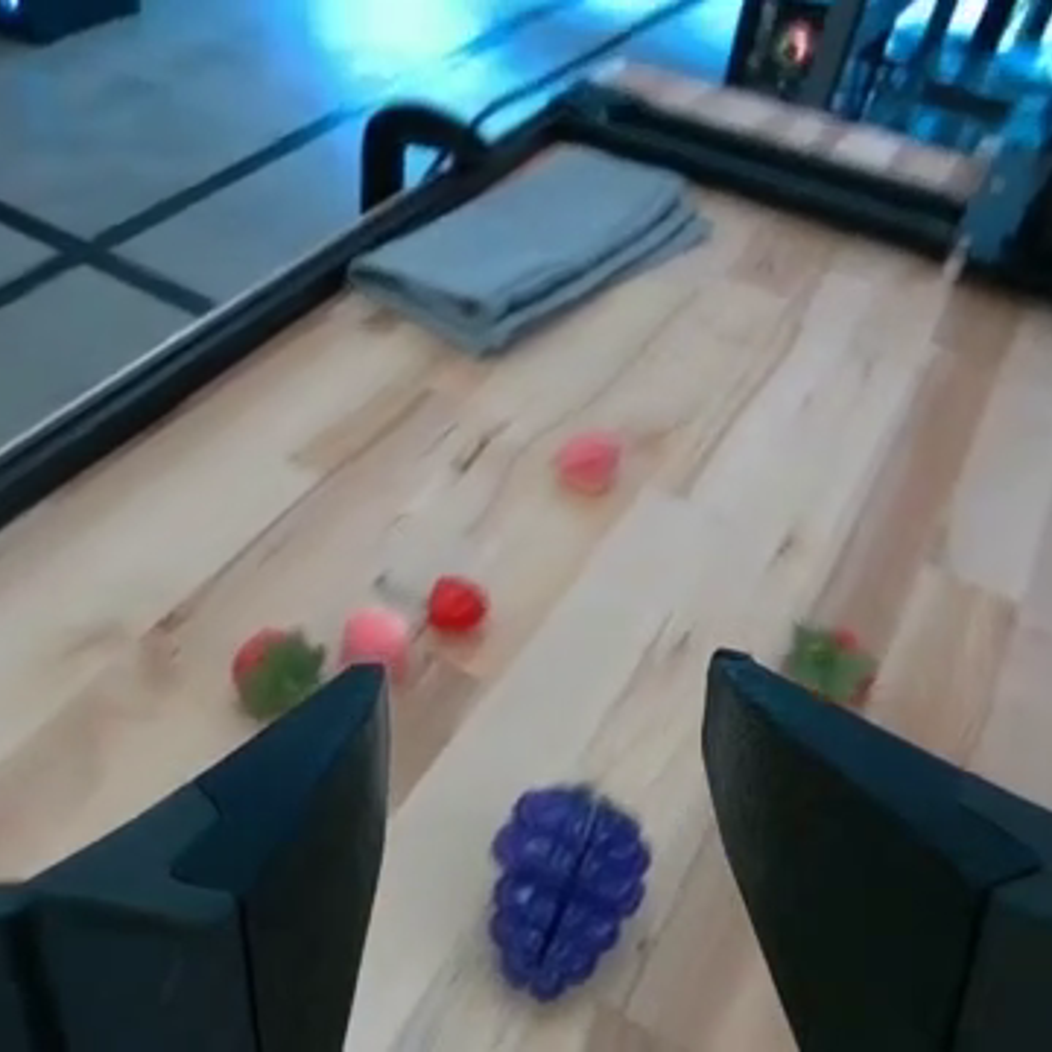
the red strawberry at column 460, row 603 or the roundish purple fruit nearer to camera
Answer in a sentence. From the camera's viewpoint, the closer of the red strawberry at column 460, row 603 and the roundish purple fruit is the roundish purple fruit.
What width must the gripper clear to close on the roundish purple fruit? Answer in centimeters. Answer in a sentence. Side to side, the width of the roundish purple fruit is about 4.5 centimeters.
